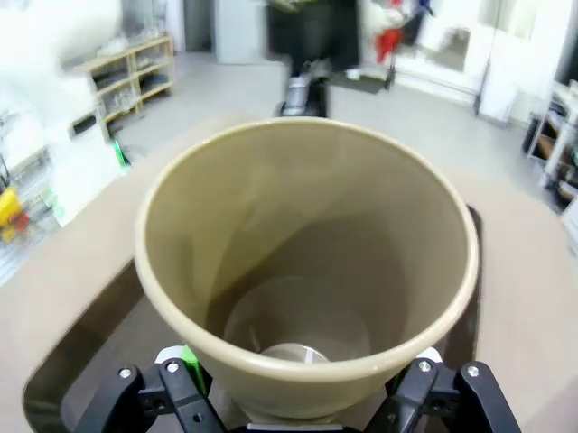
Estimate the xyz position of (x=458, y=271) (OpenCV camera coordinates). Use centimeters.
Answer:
(4.3, 1.2, 7.7)

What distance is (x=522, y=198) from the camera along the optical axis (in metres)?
0.400

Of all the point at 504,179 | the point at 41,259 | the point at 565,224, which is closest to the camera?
the point at 41,259

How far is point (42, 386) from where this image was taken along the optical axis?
0.579ft

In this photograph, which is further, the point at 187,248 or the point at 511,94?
the point at 511,94

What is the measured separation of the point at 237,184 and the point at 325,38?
0.182 meters

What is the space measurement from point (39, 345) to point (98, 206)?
19.6cm

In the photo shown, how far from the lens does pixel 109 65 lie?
2.380 meters

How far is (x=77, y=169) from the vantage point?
1.553 ft

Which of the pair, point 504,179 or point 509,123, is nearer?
point 504,179

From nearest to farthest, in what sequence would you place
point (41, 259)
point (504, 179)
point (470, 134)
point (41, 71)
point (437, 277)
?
point (437, 277), point (41, 259), point (41, 71), point (504, 179), point (470, 134)

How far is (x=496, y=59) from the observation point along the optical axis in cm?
264.3

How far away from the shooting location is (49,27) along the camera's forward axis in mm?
315

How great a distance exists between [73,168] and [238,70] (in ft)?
11.506

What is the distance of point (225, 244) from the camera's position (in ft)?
0.408

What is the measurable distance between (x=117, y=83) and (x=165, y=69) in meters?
0.687

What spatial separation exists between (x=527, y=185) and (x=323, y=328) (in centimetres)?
256.3

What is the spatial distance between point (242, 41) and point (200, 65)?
0.644 meters

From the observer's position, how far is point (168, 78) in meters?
2.923

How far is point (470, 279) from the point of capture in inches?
2.73

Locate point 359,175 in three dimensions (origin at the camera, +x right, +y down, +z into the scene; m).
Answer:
(0.023, -0.017, 0.112)

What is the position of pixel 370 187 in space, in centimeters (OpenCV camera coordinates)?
(2.7, -1.3, 11.2)
